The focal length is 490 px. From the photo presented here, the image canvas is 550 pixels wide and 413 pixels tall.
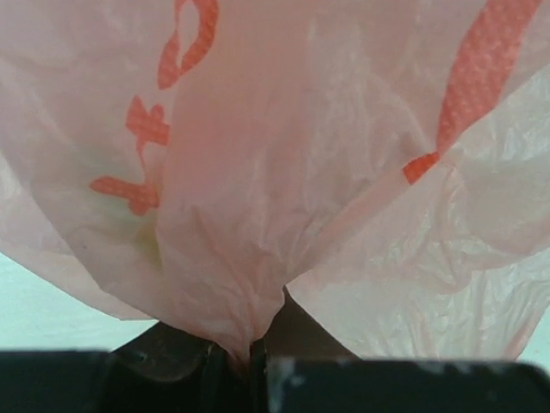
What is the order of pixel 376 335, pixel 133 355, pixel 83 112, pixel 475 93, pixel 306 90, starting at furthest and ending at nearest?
1. pixel 376 335
2. pixel 475 93
3. pixel 306 90
4. pixel 83 112
5. pixel 133 355

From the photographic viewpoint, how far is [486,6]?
0.238 metres

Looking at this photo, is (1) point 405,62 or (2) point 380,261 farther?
(2) point 380,261

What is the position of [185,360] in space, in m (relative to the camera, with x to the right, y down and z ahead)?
(-0.013, 0.022, 0.071)

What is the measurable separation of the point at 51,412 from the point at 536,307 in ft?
1.060

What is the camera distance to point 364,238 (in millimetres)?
259

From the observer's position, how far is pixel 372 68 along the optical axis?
0.225 meters

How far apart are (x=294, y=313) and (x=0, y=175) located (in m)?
0.155

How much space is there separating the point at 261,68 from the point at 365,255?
0.382 ft

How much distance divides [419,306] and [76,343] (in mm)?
188

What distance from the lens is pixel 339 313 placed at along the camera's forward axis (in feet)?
0.898

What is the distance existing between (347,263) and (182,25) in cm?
14.4

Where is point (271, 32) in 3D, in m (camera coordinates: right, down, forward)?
(-0.002, -0.073, 0.207)

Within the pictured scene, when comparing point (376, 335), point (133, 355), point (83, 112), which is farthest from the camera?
point (376, 335)

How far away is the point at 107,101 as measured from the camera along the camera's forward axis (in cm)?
18.9

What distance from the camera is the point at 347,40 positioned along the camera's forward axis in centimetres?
21.8

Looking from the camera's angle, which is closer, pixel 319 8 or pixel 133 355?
pixel 133 355

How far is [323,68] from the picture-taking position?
215 millimetres

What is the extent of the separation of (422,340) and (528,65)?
0.163m

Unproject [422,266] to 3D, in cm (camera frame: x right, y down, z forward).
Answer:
(8.3, 3.4, 27.8)

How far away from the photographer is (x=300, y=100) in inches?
8.23

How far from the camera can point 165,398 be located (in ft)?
0.141

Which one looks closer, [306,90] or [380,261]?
[306,90]
